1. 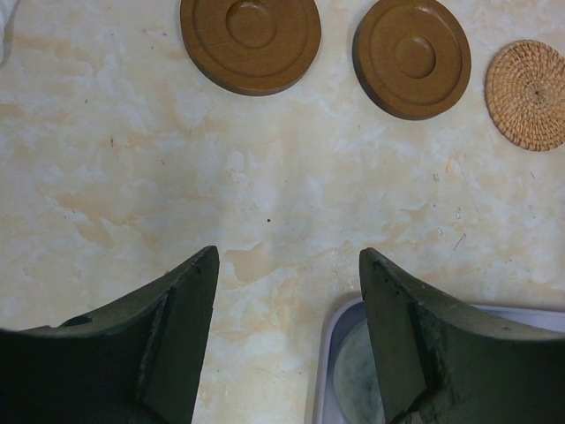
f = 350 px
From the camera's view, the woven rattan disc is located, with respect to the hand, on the right.
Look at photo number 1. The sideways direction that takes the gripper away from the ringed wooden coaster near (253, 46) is right.
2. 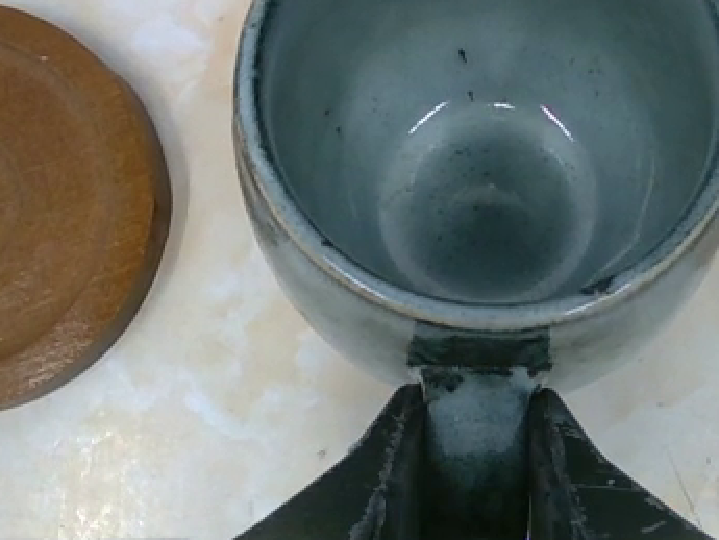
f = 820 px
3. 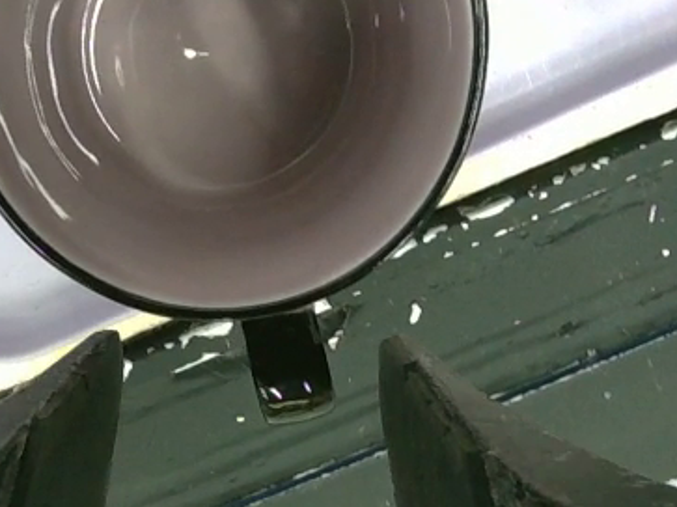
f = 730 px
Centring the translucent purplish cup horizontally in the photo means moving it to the right.
